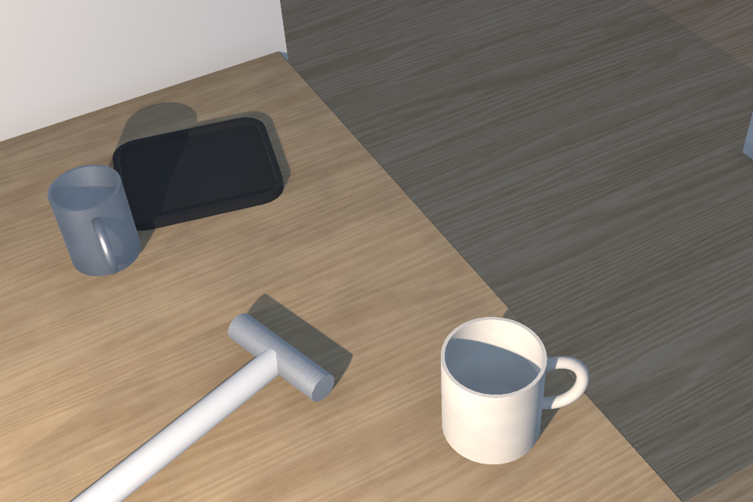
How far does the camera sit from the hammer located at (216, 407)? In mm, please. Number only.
799

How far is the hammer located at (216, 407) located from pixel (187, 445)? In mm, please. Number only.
39

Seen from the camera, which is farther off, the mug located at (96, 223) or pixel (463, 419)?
mug located at (96, 223)

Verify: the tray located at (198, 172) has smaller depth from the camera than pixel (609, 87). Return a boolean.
true

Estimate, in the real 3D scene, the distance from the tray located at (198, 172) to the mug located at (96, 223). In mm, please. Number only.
187

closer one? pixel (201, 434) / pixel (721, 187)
pixel (201, 434)

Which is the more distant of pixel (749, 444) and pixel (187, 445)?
pixel (749, 444)

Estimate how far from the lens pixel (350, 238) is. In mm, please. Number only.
975

